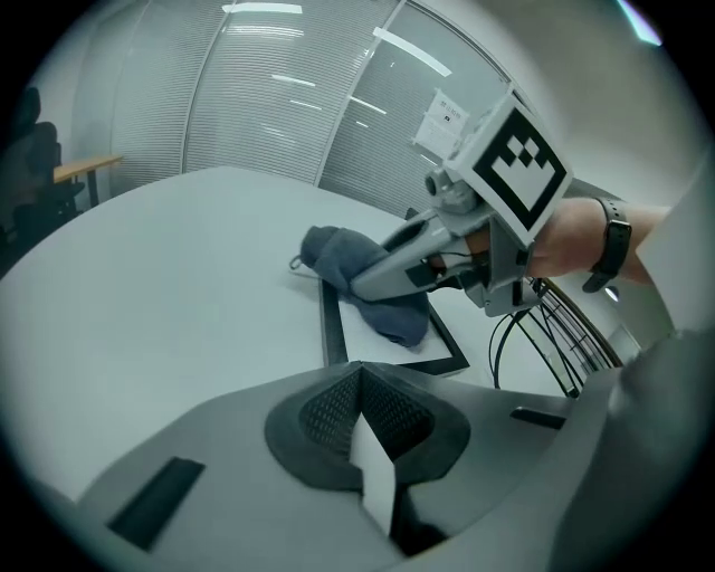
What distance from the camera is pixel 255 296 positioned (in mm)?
140

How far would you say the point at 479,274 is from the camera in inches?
4.97

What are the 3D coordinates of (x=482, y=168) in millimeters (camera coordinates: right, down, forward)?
(65, -61, 67)

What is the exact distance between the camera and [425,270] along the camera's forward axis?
0.122 metres

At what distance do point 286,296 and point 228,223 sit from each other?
0.567ft

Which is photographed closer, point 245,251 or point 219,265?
point 219,265

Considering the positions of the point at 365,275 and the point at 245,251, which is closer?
the point at 365,275

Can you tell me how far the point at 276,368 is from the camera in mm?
102

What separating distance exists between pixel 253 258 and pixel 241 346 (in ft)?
0.370

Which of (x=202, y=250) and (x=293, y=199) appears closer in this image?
(x=202, y=250)

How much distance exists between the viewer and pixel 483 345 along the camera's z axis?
219 mm

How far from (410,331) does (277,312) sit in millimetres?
124

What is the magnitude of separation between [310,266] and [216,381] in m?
0.118

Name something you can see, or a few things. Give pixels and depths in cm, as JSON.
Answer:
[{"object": "cloth", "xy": [335, 256], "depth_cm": 15.0}]

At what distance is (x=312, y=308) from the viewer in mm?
156

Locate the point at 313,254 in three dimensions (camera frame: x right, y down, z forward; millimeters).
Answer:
(-41, -27, 149)

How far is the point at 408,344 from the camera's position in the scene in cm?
15.7

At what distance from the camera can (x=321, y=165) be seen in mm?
1000
